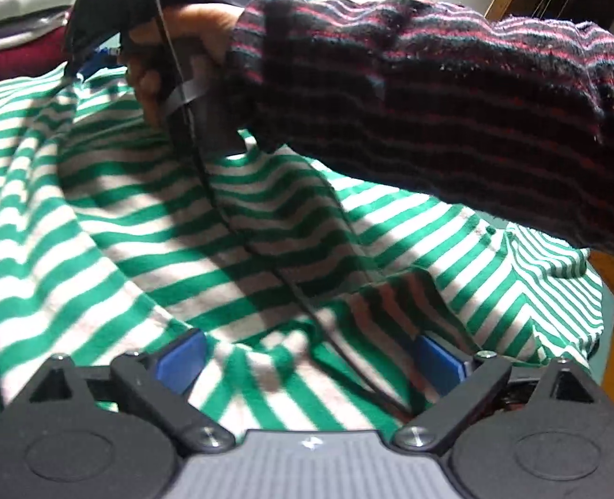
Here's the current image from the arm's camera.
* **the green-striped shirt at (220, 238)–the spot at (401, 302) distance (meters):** 0.102
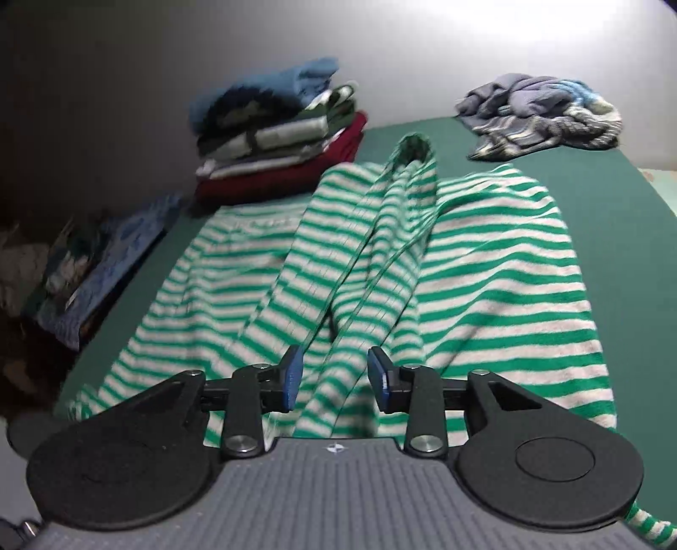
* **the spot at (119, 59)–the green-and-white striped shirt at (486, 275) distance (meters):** 0.884
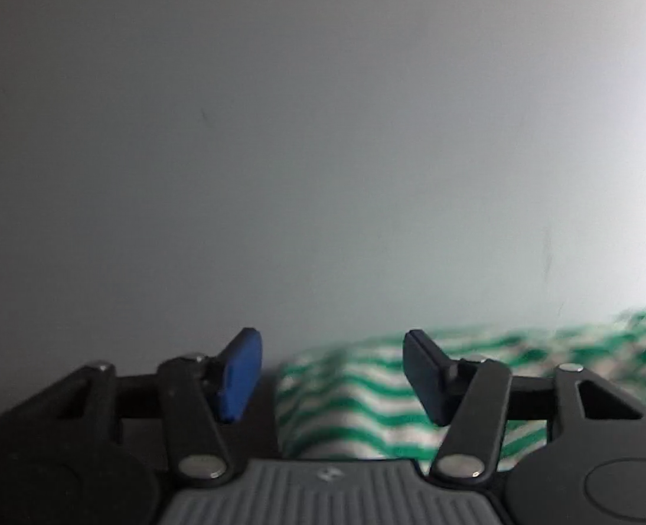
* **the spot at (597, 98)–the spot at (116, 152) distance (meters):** 0.259
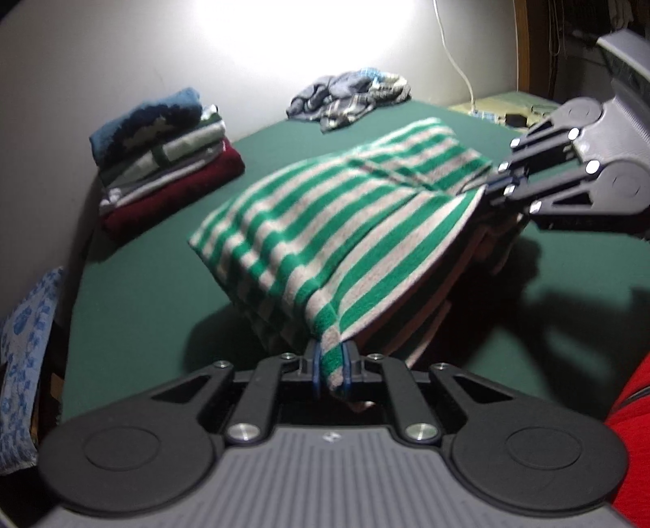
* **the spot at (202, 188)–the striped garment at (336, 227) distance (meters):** 0.351
